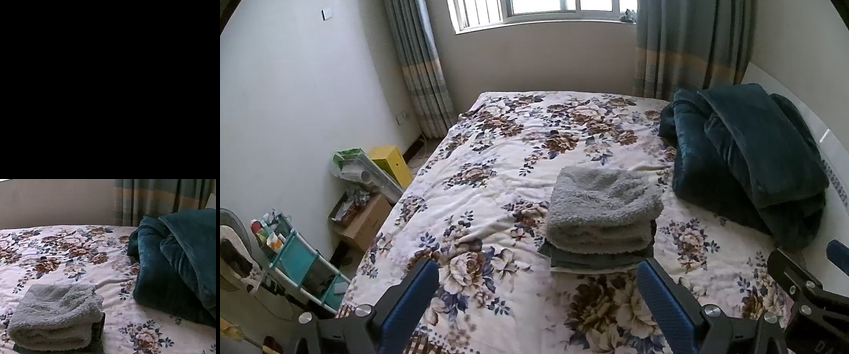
- depth of the surface at (85, 211): 1.81 m.
- depth of the surface at (36, 201): 1.72 m.
- depth of the surface at (126, 212): 1.73 m.
- depth of the surface at (69, 197): 1.73 m.
- depth of the surface at (178, 245): 0.93 m.
- depth of the surface at (155, 302): 0.86 m.
